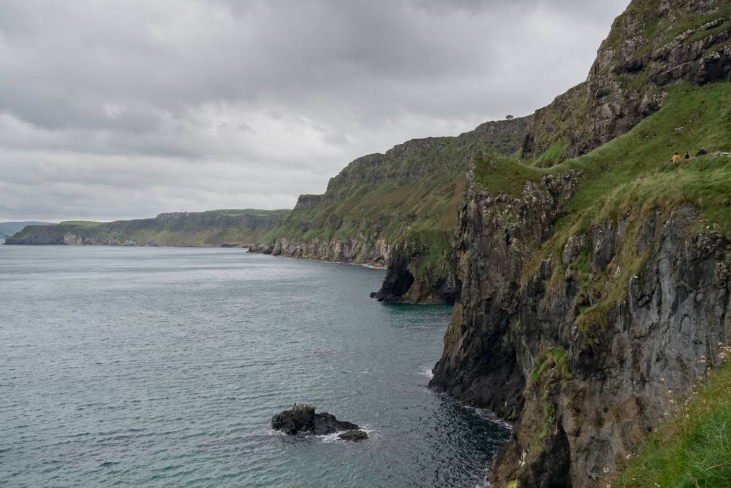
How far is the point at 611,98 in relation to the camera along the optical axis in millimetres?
72722

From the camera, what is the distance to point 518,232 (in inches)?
2009

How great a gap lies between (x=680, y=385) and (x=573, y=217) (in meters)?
28.9

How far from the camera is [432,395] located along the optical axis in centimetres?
5428

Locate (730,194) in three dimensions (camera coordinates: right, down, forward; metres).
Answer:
(17.88, -2.41, 23.87)

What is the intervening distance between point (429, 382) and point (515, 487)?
2568 centimetres

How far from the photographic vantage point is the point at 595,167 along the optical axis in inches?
2213

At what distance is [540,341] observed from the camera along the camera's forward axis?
41036 millimetres

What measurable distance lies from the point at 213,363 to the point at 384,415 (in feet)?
93.8

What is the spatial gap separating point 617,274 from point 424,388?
31644 millimetres

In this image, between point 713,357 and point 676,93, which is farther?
point 676,93

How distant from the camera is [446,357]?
5802 centimetres

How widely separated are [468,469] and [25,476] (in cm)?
3333

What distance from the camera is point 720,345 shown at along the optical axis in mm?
13636

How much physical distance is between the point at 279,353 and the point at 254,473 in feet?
112

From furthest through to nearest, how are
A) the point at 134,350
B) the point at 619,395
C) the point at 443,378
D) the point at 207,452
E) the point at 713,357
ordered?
1. the point at 134,350
2. the point at 443,378
3. the point at 207,452
4. the point at 619,395
5. the point at 713,357

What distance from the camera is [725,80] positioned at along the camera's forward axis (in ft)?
194

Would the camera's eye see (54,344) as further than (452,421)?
Yes

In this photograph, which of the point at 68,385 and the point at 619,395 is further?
the point at 68,385

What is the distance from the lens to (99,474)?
37850 millimetres

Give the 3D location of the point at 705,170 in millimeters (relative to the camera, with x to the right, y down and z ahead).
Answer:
(19687, -4249, 28248)

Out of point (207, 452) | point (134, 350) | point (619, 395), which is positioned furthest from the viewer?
point (134, 350)

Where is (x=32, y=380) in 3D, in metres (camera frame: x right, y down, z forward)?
(-39.46, 16.24, 60.30)
